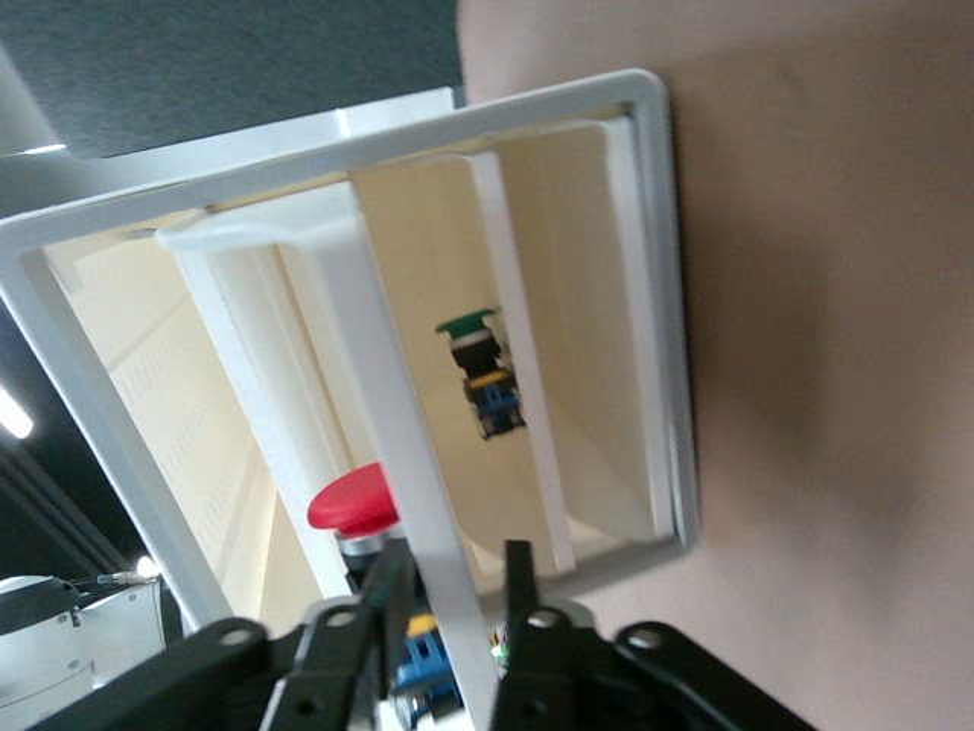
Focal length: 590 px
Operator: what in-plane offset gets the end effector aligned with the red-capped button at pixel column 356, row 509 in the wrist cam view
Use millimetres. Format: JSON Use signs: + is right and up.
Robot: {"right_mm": -29, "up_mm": 22}
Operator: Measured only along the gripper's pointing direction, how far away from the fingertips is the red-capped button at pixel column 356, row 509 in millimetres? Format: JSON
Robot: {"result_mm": 9}
